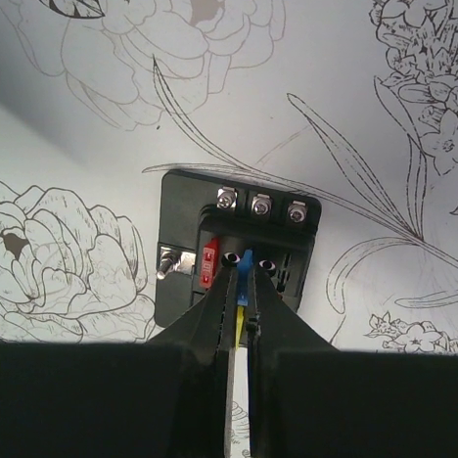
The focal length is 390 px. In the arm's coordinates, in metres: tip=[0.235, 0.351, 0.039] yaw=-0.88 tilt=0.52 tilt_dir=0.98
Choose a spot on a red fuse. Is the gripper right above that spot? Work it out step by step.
Red fuse: at (209, 251)
Where the gripper would land: (238, 260)
Gap right in the picture ≈ -0.011 m
Gap up in the picture ≈ 0.004 m
Picture right, in the arm's axes = (cos(yaw), sin(yaw)) = (cos(-0.88), sin(-0.88)) = (0.637, -0.771)
Picture up, in the arm's axes = (-sin(yaw), cos(yaw)) = (0.771, 0.637)
Move = gap right × picture right + gap up × picture up = -0.011 × (0.637, -0.771) + 0.004 × (0.771, 0.637) = (-0.004, 0.011) m
Target = tip + move = (0.235, 0.351) + (-0.004, 0.011) = (0.231, 0.362) m
Distance to move = √((-0.004)² + 0.011²) = 0.012 m
Lined up (within 0.02 m)? 0.012 < 0.02, so yes
